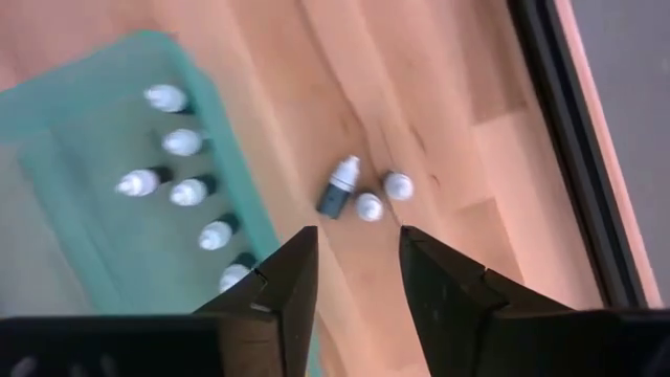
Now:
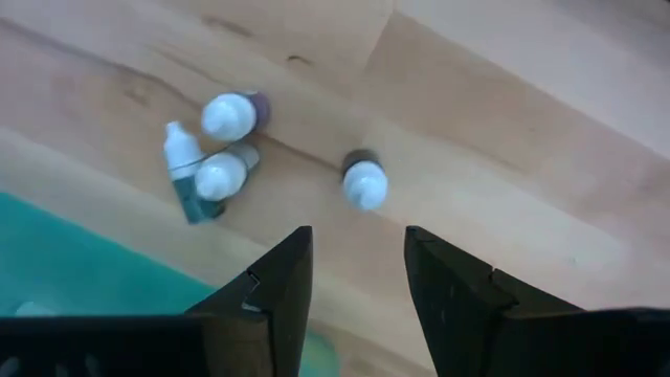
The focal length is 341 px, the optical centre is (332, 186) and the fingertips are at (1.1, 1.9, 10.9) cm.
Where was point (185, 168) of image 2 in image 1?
[343, 184]
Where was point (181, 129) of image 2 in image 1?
[356, 164]
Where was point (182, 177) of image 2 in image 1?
[337, 186]
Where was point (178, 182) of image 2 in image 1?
[331, 186]
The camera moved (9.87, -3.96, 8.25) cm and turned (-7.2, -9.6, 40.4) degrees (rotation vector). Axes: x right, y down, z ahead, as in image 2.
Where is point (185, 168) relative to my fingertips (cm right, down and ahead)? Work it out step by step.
Same point in image 1: (343, 184)
Lens distortion: small
With the camera's turn undone = (343, 184) rotated by (7.2, 9.6, -40.4) degrees = (378, 117)
Parallax in x = 378 - 185 = 193 px
Pixels from centre = 378 - 332 = 46 px
Depth = (focal length · move right - pixels from centre · move ahead) / parallax = (341 · 9.87 - 46 · 8.25) / 193 = (3365.67 - 379.5) / 193 = 2986.17 / 193 = 15.5 cm
Right of the camera = (x - centre x) · depth / focal length = (185 - 332) · 15.5 / 341 = -6.7 cm
Down from the camera = (y - centre y) · depth / focal length = (168 - 186) · 15.5 / 341 = -0.8 cm
Offset = (right, down, depth) - fingertips = (-6.7, -0.8, 15.5) - (1.1, 1.9, 10.9) = (-7.8, -2.7, 4.6) cm
Between the fingers? no
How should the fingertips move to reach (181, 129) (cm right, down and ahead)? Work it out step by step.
Same point in image 1: (356, 164)
Lens distortion: small
With the camera's turn undone = (356, 164) rotated by (7.2, 9.6, -40.4) degrees = (375, 92)
Parallax in x = 375 - 181 = 194 px
Pixels from centre = 375 - 332 = 43 px
Depth = (focal length · move right - pixels from centre · move ahead) / parallax = (341 · 9.87 - 43 · 8.25) / 194 = (3365.67 - 354.75) / 194 = 3010.92 / 194 = 15.5 cm
Right of the camera = (x - centre x) · depth / focal length = (181 - 332) · 15.5 / 341 = -6.9 cm
Down from the camera = (y - centre y) · depth / focal length = (129 - 186) · 15.5 / 341 = -2.6 cm
Offset = (right, down, depth) - fingertips = (-6.9, -2.6, 15.5) - (1.1, 1.9, 10.9) = (-8.0, -4.5, 4.6) cm
Between the fingers? no
